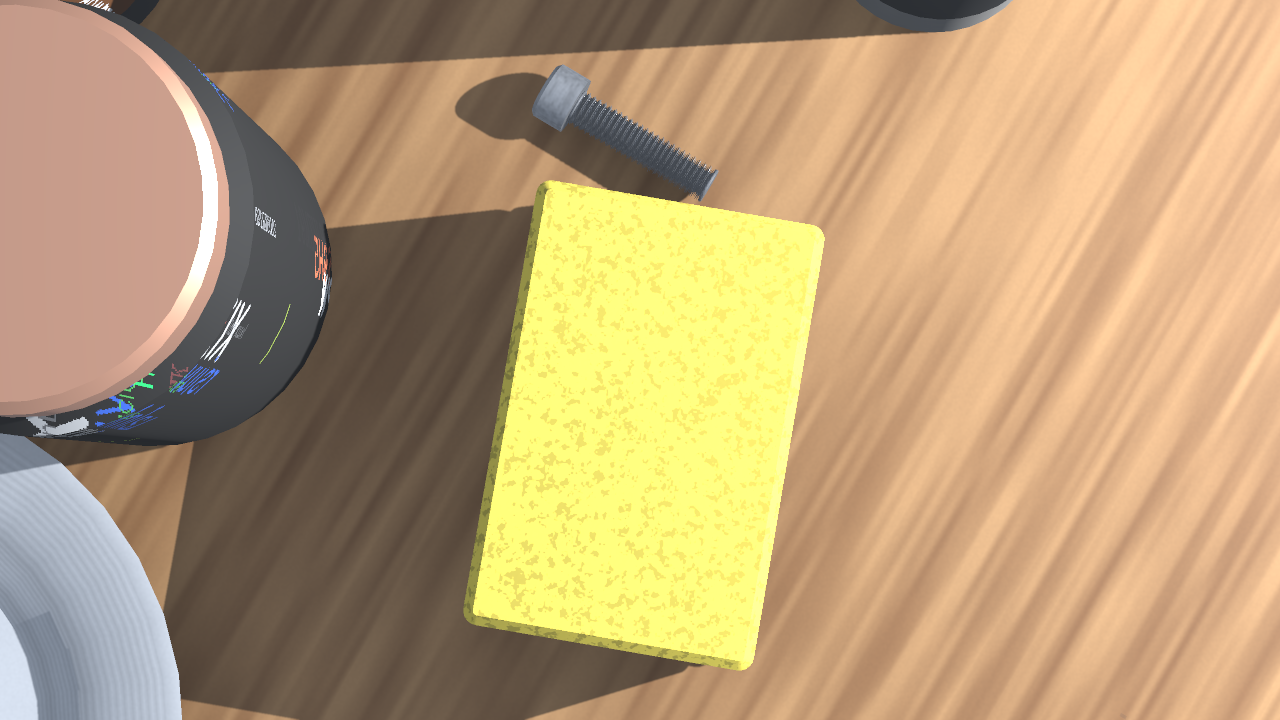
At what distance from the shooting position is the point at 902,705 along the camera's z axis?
0.51m

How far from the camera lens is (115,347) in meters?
0.39

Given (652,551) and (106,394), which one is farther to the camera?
(652,551)

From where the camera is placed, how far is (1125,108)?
20.50 inches

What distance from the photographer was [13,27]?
39.0 cm

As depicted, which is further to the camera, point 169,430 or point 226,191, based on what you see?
point 169,430

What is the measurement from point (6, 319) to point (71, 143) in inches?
1.17

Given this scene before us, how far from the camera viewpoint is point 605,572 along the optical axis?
47.5 centimetres

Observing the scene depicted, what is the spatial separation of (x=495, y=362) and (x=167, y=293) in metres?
0.14

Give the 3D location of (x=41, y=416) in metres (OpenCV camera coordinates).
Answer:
(-0.098, 0.009, 0.404)

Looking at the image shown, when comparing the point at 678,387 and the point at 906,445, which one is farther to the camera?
the point at 906,445

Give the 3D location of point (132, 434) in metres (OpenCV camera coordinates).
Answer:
(-0.092, 0.014, 0.446)

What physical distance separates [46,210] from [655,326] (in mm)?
133

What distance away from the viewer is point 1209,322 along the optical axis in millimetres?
518

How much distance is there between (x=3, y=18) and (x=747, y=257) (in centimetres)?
15.4

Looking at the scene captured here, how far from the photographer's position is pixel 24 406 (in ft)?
1.27

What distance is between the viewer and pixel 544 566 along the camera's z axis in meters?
0.47
